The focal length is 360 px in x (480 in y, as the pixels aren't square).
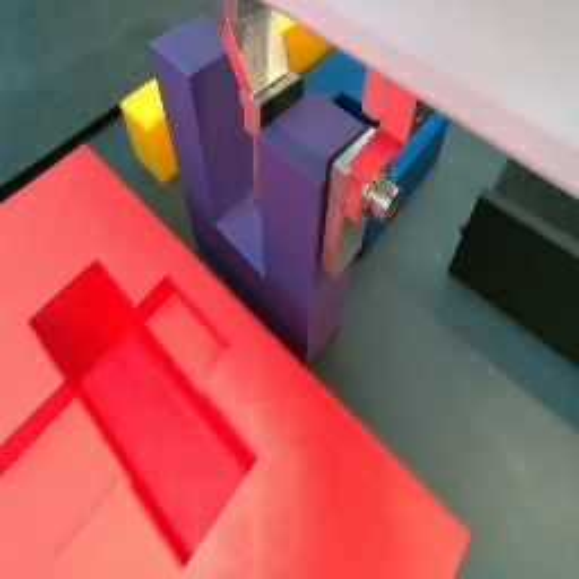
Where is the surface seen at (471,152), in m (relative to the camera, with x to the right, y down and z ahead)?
(0.146, -0.081, 0.271)

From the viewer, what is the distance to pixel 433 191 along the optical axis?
0.253 m

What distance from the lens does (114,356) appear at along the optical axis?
19.0 cm

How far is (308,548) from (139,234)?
0.126 meters

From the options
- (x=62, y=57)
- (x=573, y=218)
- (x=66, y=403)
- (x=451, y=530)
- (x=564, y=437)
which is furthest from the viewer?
(x=62, y=57)

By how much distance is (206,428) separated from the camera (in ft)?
0.566

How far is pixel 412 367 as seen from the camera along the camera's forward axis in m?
0.193

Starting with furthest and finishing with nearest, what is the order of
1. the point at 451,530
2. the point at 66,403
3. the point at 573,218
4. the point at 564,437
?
the point at 573,218, the point at 564,437, the point at 66,403, the point at 451,530

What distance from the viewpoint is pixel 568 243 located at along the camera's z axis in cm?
16.5

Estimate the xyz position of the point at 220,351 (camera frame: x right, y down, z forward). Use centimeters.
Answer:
(-2.7, 1.9, 15.2)

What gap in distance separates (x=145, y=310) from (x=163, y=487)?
0.200 feet

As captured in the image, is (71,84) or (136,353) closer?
(136,353)

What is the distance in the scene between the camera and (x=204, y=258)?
0.235 meters

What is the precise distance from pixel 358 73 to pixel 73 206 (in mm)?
209

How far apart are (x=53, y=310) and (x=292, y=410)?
0.370 ft

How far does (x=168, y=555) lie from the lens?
109 millimetres

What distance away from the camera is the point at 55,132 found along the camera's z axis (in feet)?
0.902

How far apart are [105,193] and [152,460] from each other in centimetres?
10.4

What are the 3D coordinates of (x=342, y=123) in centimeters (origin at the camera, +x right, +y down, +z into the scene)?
(2.3, -4.9, 13.6)

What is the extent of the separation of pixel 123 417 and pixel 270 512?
9.8 cm

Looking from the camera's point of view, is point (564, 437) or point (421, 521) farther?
point (564, 437)

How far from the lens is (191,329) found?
156mm
